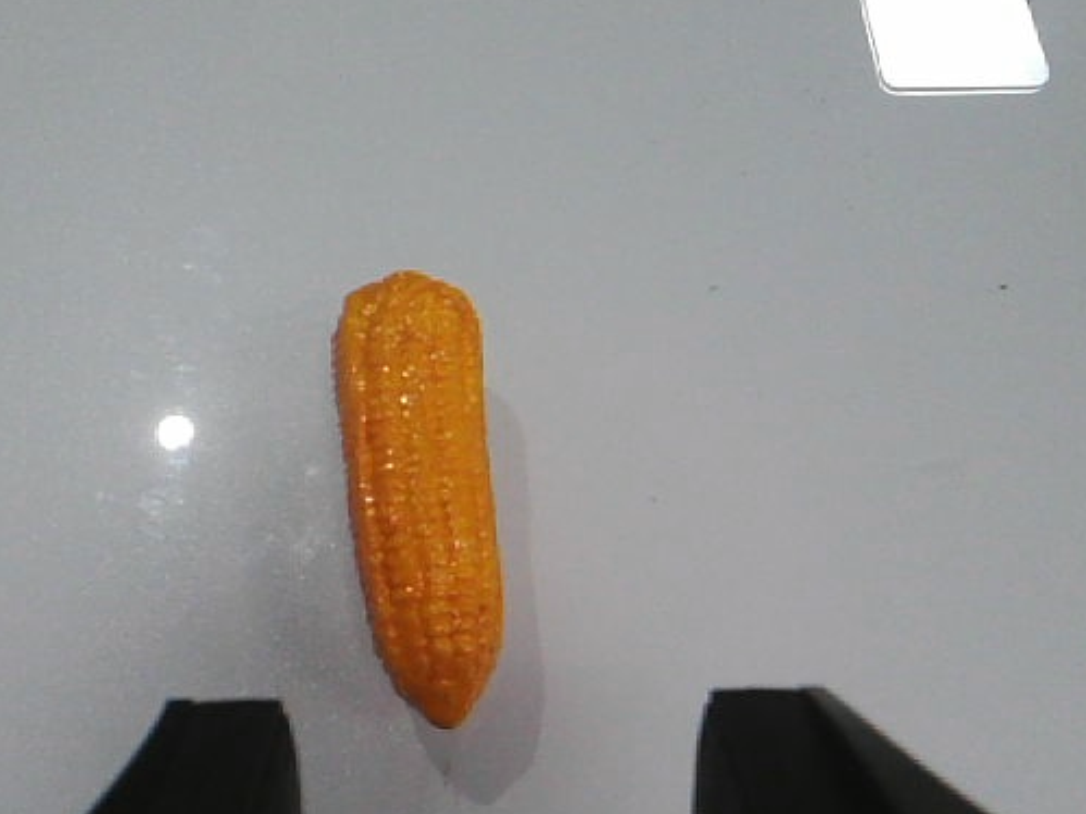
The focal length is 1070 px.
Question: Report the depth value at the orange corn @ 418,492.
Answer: 0.292 m

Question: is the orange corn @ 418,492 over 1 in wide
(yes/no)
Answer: yes

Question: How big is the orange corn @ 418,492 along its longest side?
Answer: 0.134 m

